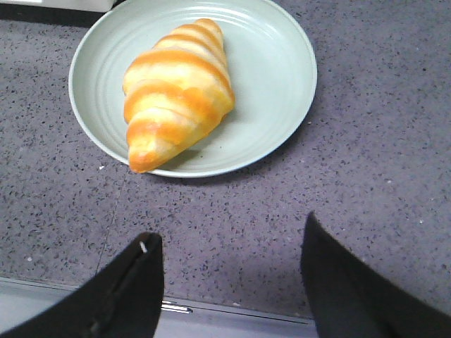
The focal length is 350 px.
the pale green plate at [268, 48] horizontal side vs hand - right
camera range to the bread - 0.234 metres
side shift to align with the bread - left by 0.035 metres
